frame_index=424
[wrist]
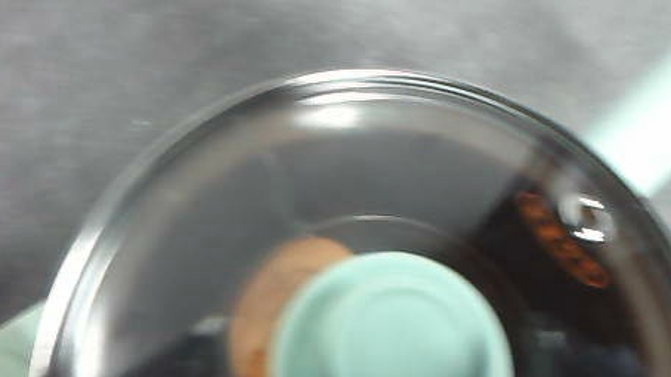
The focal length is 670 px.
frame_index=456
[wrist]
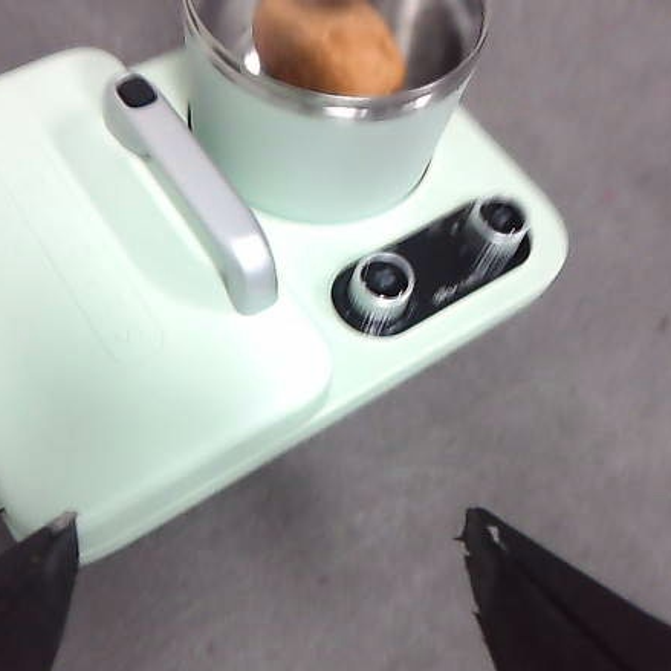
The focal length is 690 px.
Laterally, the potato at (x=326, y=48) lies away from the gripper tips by 2.6 cm right.
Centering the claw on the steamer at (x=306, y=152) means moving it 1.6 cm right and 5.0 cm up.
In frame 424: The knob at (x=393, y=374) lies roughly 0.7 cm from the fingertips.
